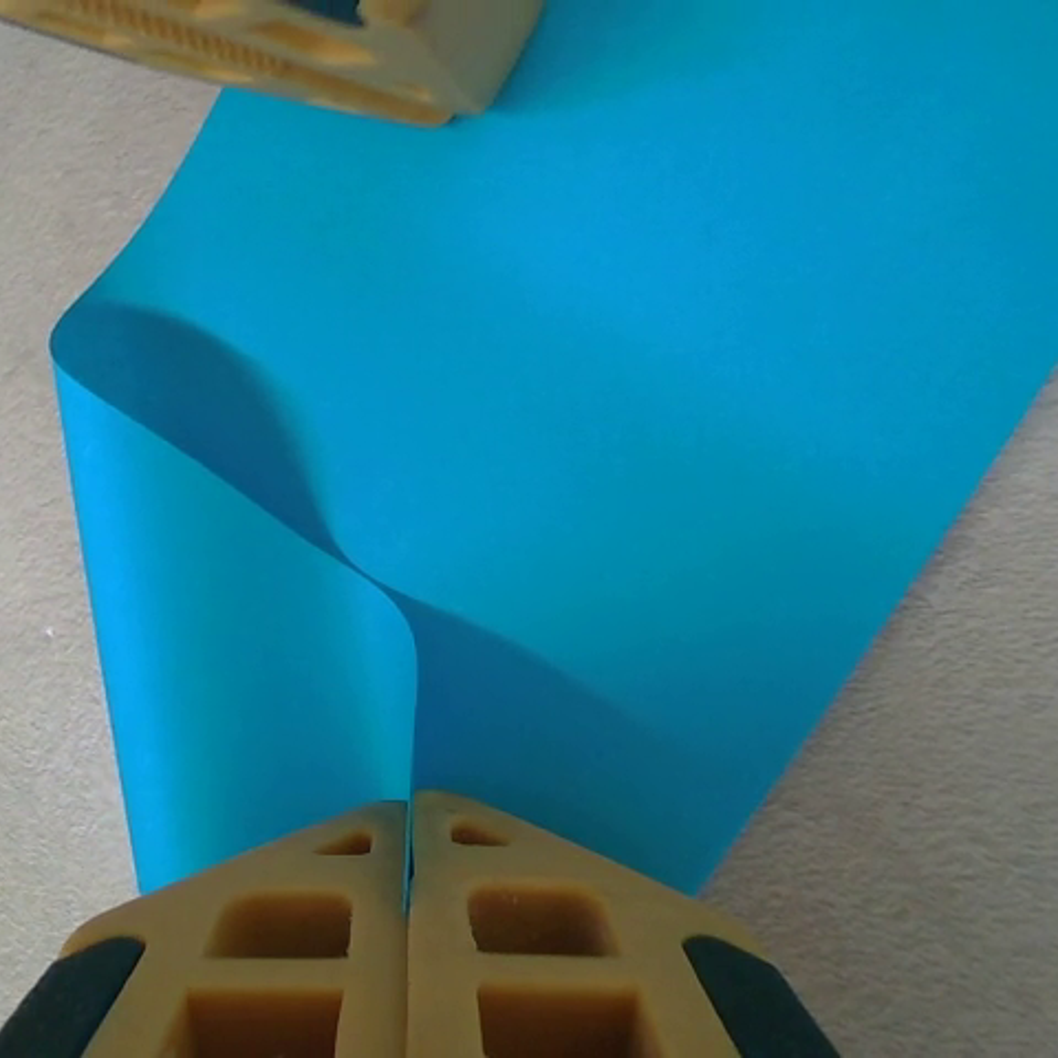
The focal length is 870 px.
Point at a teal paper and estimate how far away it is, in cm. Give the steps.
Location: (525, 446)
Opposite edges: (69, 444), (1001, 444)
Span in the image = 1001 - 69 = 932 px
Physical span ~ 10.4 cm
Depth = focal length * physical span / span in the image = 870 * 10.4 / 932 = 9.7 cm
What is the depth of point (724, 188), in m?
0.086
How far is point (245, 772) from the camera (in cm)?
10.2
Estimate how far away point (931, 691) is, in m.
0.080
